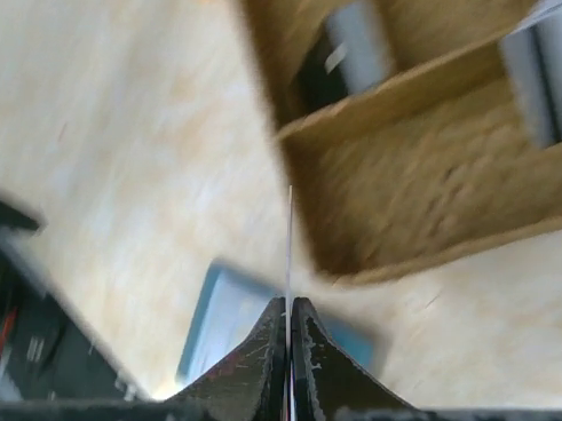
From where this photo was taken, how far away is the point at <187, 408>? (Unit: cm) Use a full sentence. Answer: From the lens, the point at <187, 408> is about 3.3 centimetres away.
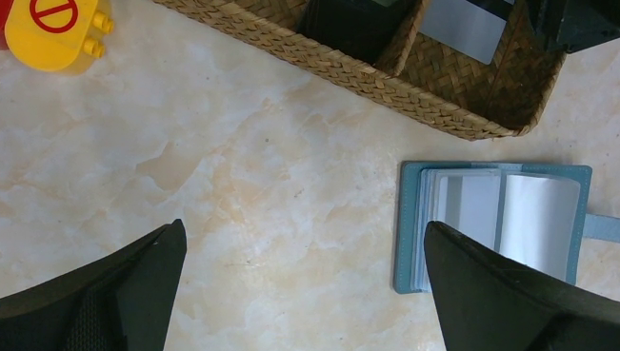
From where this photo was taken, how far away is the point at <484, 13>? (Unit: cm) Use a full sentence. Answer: From the lens, the point at <484, 13> is about 30.7 centimetres away.
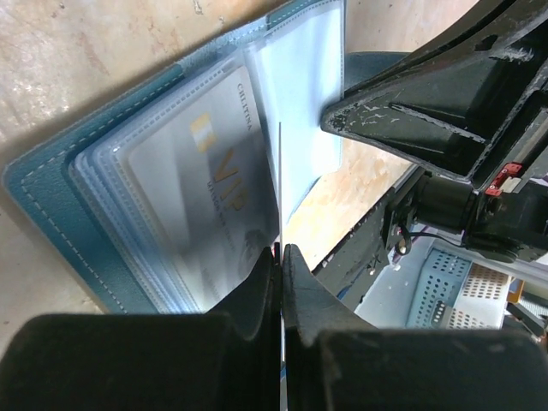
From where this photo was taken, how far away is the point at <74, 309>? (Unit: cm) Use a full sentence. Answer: From the lens, the point at <74, 309> is about 11.5 centimetres away.
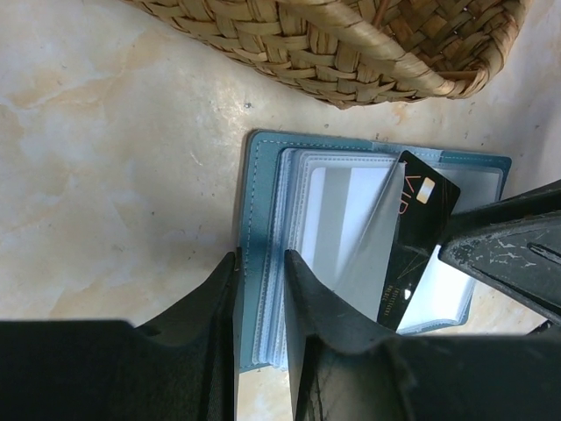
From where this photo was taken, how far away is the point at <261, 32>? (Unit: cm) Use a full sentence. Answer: From the lens, the point at <261, 32> is about 9.1 centimetres away.
